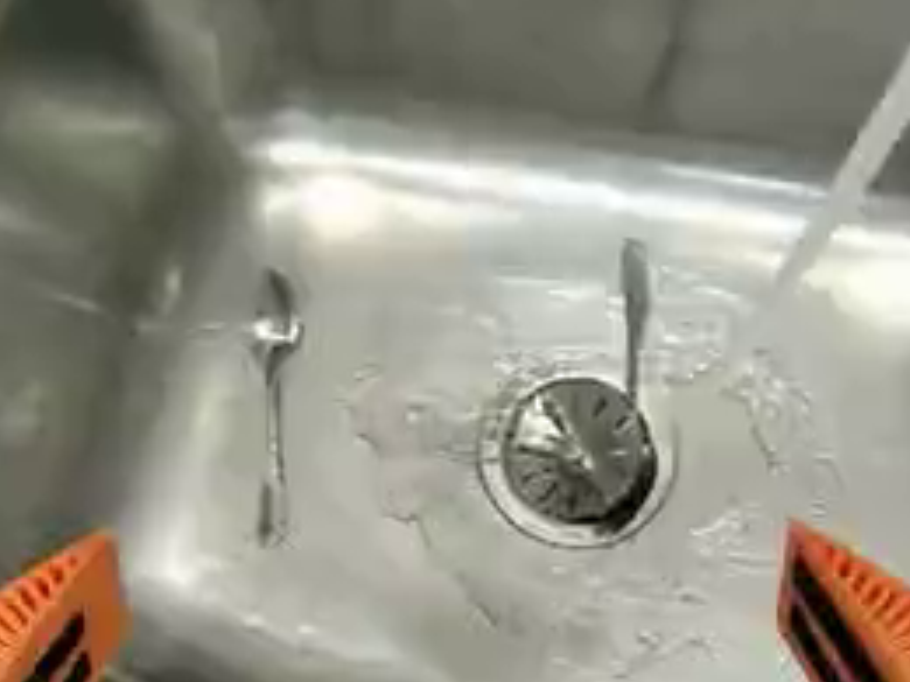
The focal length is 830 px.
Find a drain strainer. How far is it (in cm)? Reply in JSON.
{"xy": [572, 463], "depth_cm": 48.2}
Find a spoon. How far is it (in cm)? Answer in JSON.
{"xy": [278, 327], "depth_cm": 49.8}
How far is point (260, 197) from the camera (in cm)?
51.3
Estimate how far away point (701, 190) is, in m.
0.489
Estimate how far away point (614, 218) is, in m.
0.502
